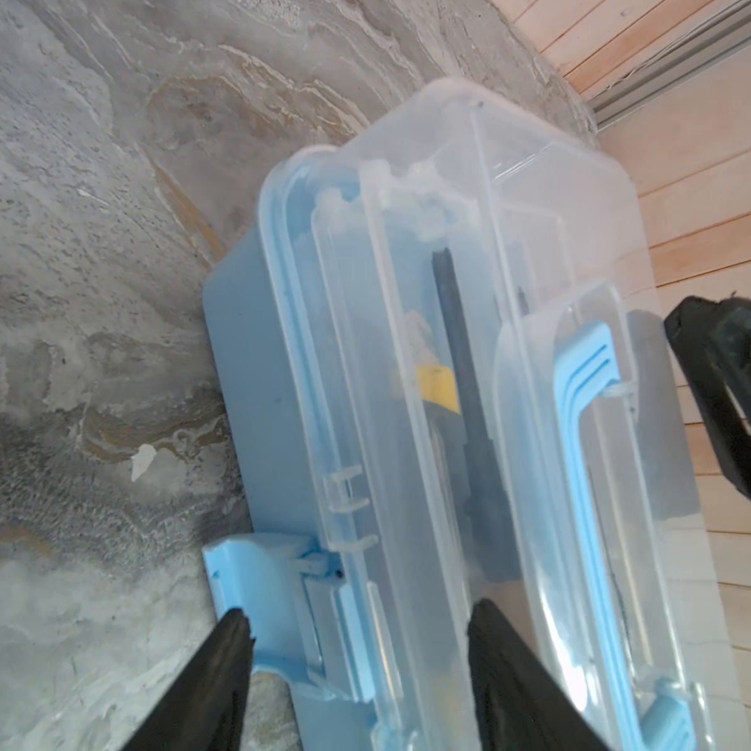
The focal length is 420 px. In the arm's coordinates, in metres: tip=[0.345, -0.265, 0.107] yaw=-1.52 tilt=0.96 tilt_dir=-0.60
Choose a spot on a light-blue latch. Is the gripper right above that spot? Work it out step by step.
Light-blue latch: pixel (258, 586)
Where the gripper would land: (205, 580)
Error right in the image ≈ 0.010 m
Error up in the image ≈ -0.001 m
Image right, in the arm's axes = (cos(yaw), sin(yaw)) = (cos(-1.52), sin(-1.52)) = (0.051, -0.999)
Image up, in the arm's axes = (-sin(yaw), cos(yaw)) = (0.999, 0.051)
Move = error right × image right + error up × image up = 0.010 × (0.051, -0.999) + (-0.001) × (0.999, 0.051) = (0.000, -0.010) m
Target = tip + move = (0.345, -0.265) + (0.000, -0.010) = (0.345, -0.275) m
Length of the move = √(0.000² + (-0.010)²) = 0.010 m
Lined up (within 0.02 m)? 0.010 < 0.02, so yes
